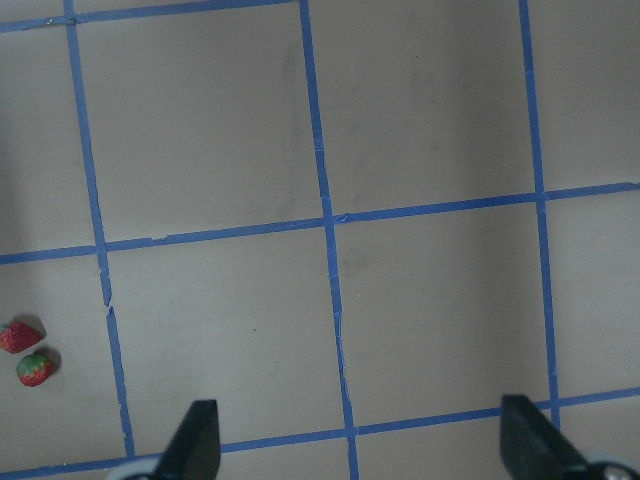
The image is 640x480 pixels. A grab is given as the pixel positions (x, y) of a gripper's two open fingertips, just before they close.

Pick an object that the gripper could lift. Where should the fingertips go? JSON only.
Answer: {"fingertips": [[16, 388], [63, 344]]}

